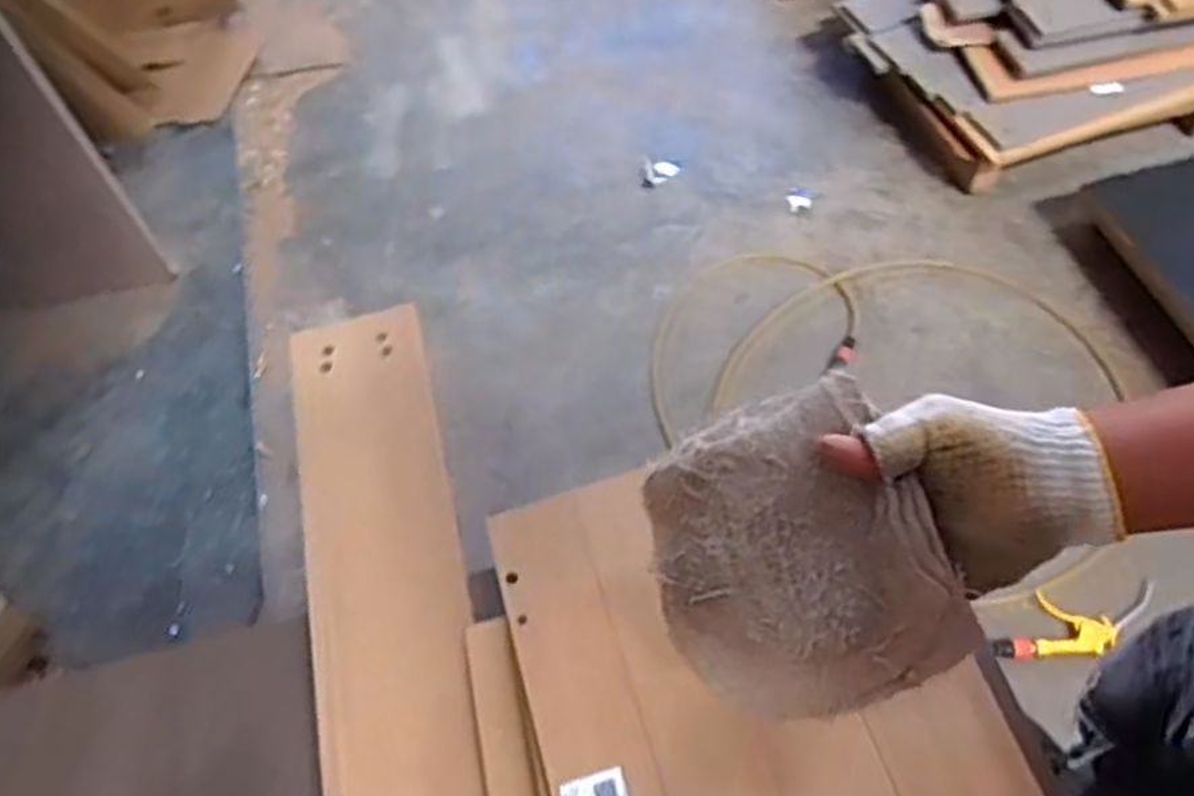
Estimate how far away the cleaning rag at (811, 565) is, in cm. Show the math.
Endpoints: (731, 412), (859, 709)
Real size ≈ 16.7 cm
Apparent size = √((859 − 731)² + (709 − 412)²) = 323 px
Focal length ≈ 900 px
Distance from the camera = focal length × real size / apparent size = 900 × 16.7 / 323 = 46.5 cm
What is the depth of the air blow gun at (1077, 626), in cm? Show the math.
Endpoints: (990, 649), (1153, 584)
Real size ≈ 25.9 cm
Apparent size = √((1153 − 990)² + (649 − 584)²) = 175 px
Distance from the camera = focal length × real size / apparent size = 900 × 25.9 / 175 = 133.2 cm
